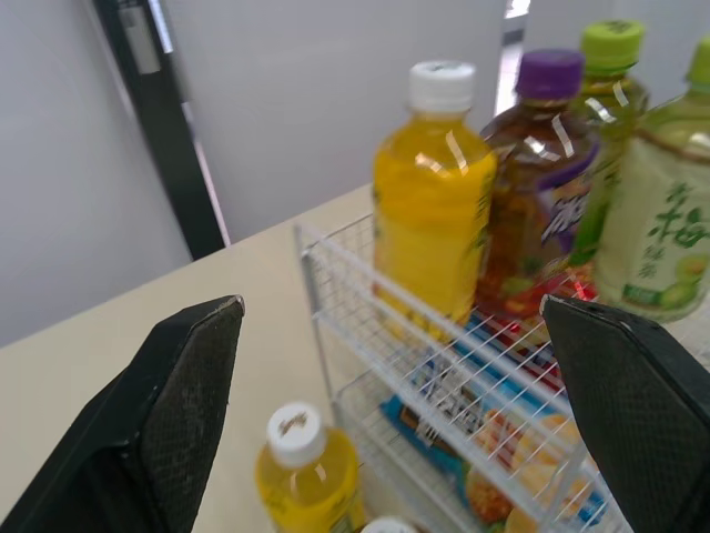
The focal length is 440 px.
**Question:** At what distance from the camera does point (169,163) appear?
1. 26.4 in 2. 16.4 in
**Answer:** 1

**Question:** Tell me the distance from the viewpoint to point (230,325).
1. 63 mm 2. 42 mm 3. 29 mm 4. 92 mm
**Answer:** 4

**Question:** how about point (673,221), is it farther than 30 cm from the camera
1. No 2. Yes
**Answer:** 1

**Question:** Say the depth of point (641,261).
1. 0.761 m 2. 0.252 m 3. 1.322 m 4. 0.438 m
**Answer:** 2

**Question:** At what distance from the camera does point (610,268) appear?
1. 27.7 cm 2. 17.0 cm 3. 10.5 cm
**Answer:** 1

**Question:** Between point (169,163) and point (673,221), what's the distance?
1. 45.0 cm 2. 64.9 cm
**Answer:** 2

